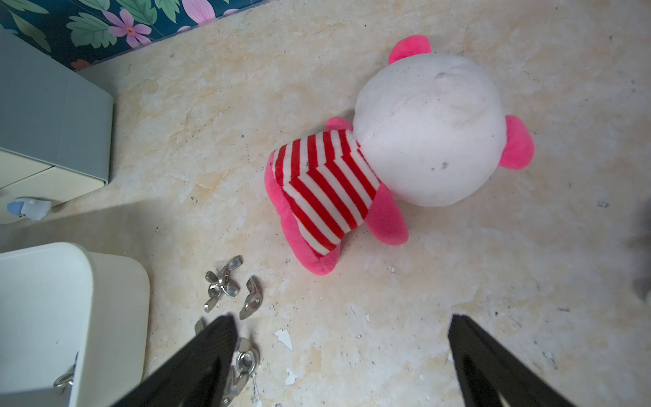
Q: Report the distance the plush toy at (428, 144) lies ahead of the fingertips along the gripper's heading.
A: around 8.3 cm
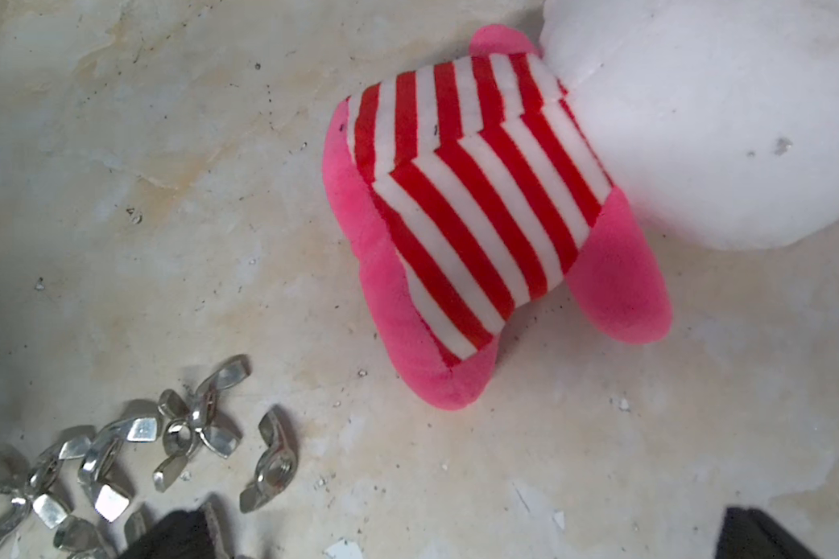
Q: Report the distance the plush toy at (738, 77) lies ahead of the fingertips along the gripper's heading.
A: around 7.9 cm
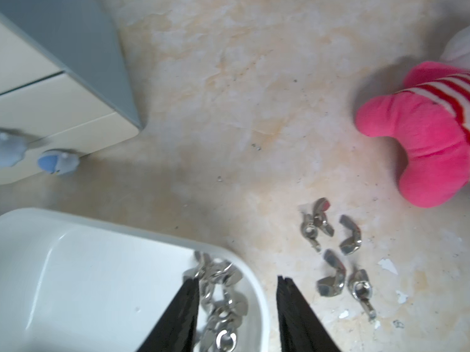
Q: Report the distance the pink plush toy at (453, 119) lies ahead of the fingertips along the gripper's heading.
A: around 9.0 cm
